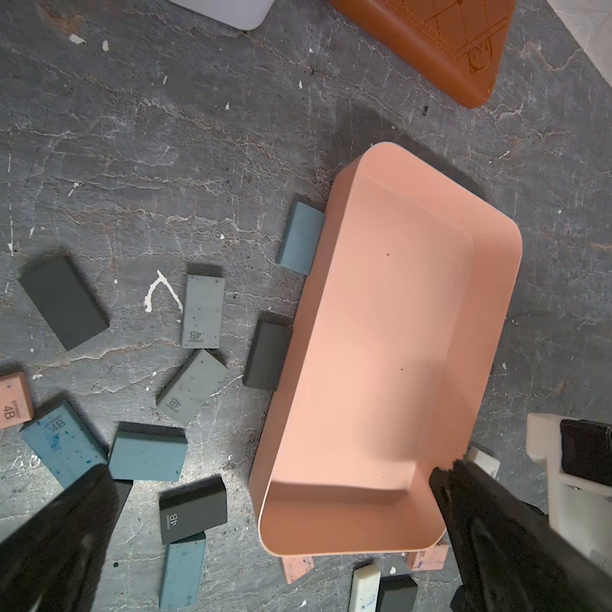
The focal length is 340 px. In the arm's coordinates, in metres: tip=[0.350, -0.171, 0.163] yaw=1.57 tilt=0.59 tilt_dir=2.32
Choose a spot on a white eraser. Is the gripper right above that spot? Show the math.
White eraser: at (364, 587)
Spot straight below the gripper: (189, 362)
Offset right in the image ≈ 0.145 m
Offset up in the image ≈ -0.207 m
Image right, in the arm's axes = (cos(yaw), sin(yaw)) = (cos(1.57), sin(1.57)) = (0.001, 1.000)
Image up, in the arm's axes = (-sin(yaw), cos(yaw)) = (-1.000, 0.001)
Move = offset right · image right + offset up · image up = 0.145 · (0.001, 1.000) + (-0.207) · (-1.000, 0.001) = (0.207, 0.145) m
Goal = tip + move = (0.350, -0.171) + (0.207, 0.145) = (0.557, -0.026) m
Length of the move = √(0.207² + 0.145²) = 0.253 m
Lined up (within 0.02 m)? 0.253 ≥ 0.02, so no
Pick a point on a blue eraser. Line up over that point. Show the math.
Blue eraser: at (55, 434)
Spot straight below the gripper: (189, 362)
Offset right in the image ≈ -0.074 m
Offset up in the image ≈ -0.030 m
Image right, in the arm's axes = (cos(yaw), sin(yaw)) = (cos(1.57), sin(1.57)) = (0.001, 1.000)
Image up, in the arm's axes = (-sin(yaw), cos(yaw)) = (-1.000, 0.001)
Move = offset right · image right + offset up · image up = -0.074 · (0.001, 1.000) + (-0.030) · (-1.000, 0.001) = (0.030, -0.074) m
Goal = tip + move = (0.350, -0.171) + (0.030, -0.074) = (0.380, -0.245) m
Length of the move = √(0.030² + (-0.074)²) = 0.080 m
Lined up already (within 0.02 m)? 0.080 ≥ 0.02, so no
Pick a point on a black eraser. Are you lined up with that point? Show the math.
Black eraser: at (195, 504)
Spot straight below the gripper: (189, 362)
Offset right in the image ≈ 0.001 m
Offset up in the image ≈ -0.091 m
Image right, in the arm's axes = (cos(yaw), sin(yaw)) = (cos(1.57), sin(1.57)) = (0.001, 1.000)
Image up, in the arm's axes = (-sin(yaw), cos(yaw)) = (-1.000, 0.001)
Move = offset right · image right + offset up · image up = 0.001 · (0.001, 1.000) + (-0.091) · (-1.000, 0.001) = (0.091, 0.001) m
Goal = tip + move = (0.350, -0.171) + (0.091, 0.001) = (0.441, -0.170) m
Length of the move = √(0.091² + 0.001²) = 0.091 m
Lined up (within 0.02 m)? 0.091 ≥ 0.02, so no
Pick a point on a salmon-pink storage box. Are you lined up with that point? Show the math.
Salmon-pink storage box: at (412, 277)
Spot straight below the gripper: (189, 362)
Offset right in the image ≈ 0.189 m
Offset up in the image ≈ 0.046 m
Image right, in the arm's axes = (cos(yaw), sin(yaw)) = (cos(1.57), sin(1.57)) = (0.001, 1.000)
Image up, in the arm's axes = (-sin(yaw), cos(yaw)) = (-1.000, 0.001)
Move = offset right · image right + offset up · image up = 0.189 · (0.001, 1.000) + 0.046 · (-1.000, 0.001) = (-0.046, 0.189) m
Goal = tip + move = (0.350, -0.171) + (-0.046, 0.189) = (0.304, 0.018) m
Length of the move = √((-0.046)² + 0.189²) = 0.195 m
Lined up (within 0.02 m)? 0.195 ≥ 0.02, so no
